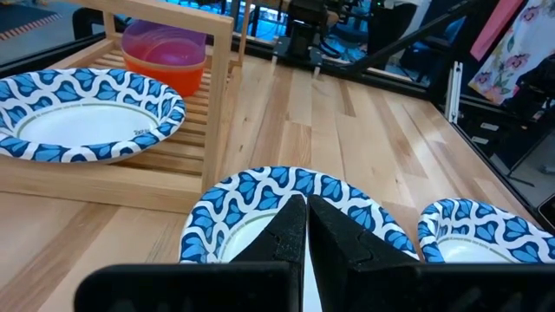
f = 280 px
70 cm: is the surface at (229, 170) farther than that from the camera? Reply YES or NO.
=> NO.
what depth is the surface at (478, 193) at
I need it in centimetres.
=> 41.6
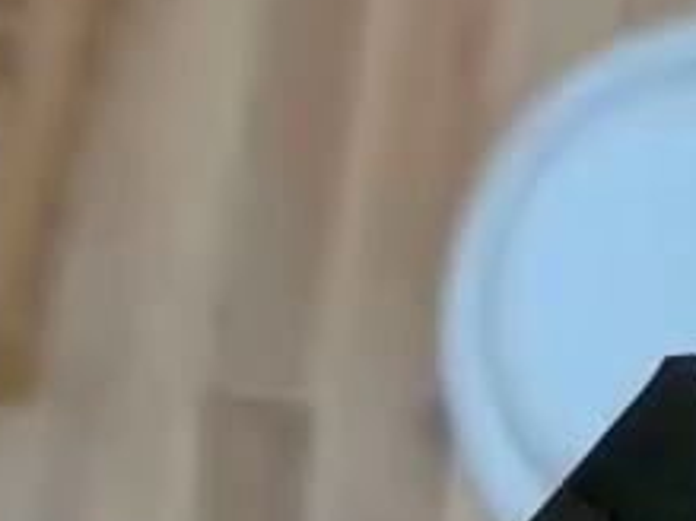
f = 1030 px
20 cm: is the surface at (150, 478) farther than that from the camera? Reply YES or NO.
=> YES.
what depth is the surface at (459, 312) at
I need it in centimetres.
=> 31.9
